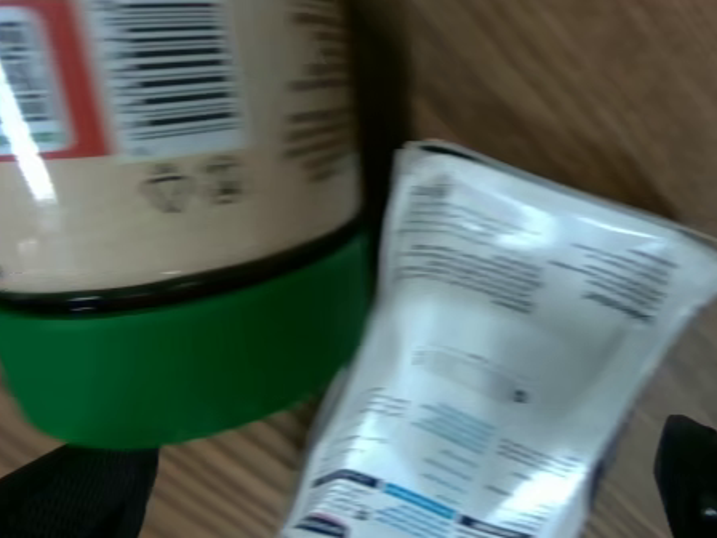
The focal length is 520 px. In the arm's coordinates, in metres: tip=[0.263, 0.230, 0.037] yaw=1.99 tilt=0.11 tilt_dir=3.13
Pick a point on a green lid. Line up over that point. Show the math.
Green lid: at (146, 378)
Spot straight below the gripper: (401, 361)
Offset right in the image ≈ -0.037 m
Offset up in the image ≈ 0.023 m, after correcting for the viewing angle (in raw pixels, the point is below the landing spot)
Image right, in the arm's axes = (cos(yaw), sin(yaw)) = (cos(1.99), sin(1.99)) = (-0.407, 0.913)
Image up, in the arm's axes = (-sin(yaw), cos(yaw)) = (-0.913, -0.407)
Move = offset right · image right + offset up · image up = -0.037 · (-0.407, 0.913) + 0.023 · (-0.913, -0.407) = (-0.006, -0.043) m
New position = tip + move = (0.263, 0.230) + (-0.006, -0.043) = (0.257, 0.187) m
Length of the move = √((-0.006)² + (-0.043)²) = 0.043 m
Lined up to begin with (within 0.02 m)? 0.043 ≥ 0.02, so no
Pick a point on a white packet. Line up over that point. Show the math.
White packet: at (544, 284)
Spot straight below the gripper: (401, 361)
Offset right in the image ≈ 0.032 m
Offset up in the image ≈ 0.020 m
Image right, in the arm's axes = (cos(yaw), sin(yaw)) = (cos(1.99), sin(1.99)) = (-0.407, 0.913)
Image up, in the arm's axes = (-sin(yaw), cos(yaw)) = (-0.913, -0.407)
Move = offset right · image right + offset up · image up = 0.032 · (-0.407, 0.913) + 0.020 · (-0.913, -0.407) = (-0.031, 0.021) m
New position = tip + move = (0.263, 0.230) + (-0.031, 0.021) = (0.232, 0.251) m
Length of the move = √((-0.031)² + 0.021²) = 0.037 m
Lined up to begin with (within 0.02 m)? 0.037 ≥ 0.02, so no
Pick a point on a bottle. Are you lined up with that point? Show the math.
Bottle: at (128, 84)
Spot straight below the gripper: (401, 361)
Offset right in the image ≈ -0.035 m
Offset up in the image ≈ 0.062 m
Image right, in the arm's axes = (cos(yaw), sin(yaw)) = (cos(1.99), sin(1.99)) = (-0.407, 0.913)
Image up, in the arm's axes = (-sin(yaw), cos(yaw)) = (-0.913, -0.407)
Move = offset right · image right + offset up · image up = -0.035 · (-0.407, 0.913) + 0.062 · (-0.913, -0.407) = (-0.042, -0.057) m
New position = tip + move = (0.263, 0.230) + (-0.042, -0.057) = (0.221, 0.173) m
Length of the move = √((-0.042)² + (-0.057)²) = 0.071 m
Lined up (within 0.02 m)? 0.071 ≥ 0.02, so no
